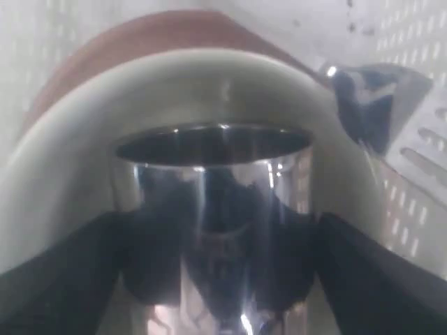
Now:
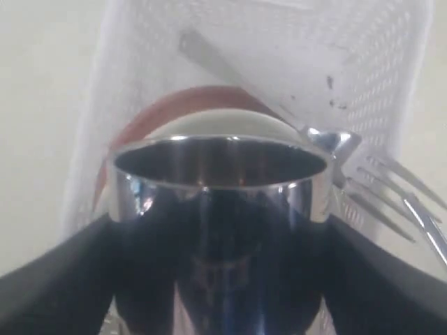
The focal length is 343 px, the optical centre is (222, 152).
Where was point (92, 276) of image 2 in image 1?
on the gripper
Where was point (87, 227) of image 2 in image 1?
on the gripper
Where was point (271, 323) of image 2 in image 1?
moved
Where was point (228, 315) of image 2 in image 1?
moved
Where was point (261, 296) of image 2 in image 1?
moved
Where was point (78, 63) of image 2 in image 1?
out of view
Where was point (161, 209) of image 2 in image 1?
moved
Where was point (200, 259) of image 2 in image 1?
moved
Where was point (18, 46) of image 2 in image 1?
out of view
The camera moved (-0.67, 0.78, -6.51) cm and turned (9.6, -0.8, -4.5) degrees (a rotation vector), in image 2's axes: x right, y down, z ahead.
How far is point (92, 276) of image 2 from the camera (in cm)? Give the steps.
In image 1: it moves with the camera, so can't triangulate
Depth ≈ 9.0 cm
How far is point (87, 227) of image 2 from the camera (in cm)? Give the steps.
In image 1: it moves with the camera, so can't triangulate
Depth ≈ 10.1 cm
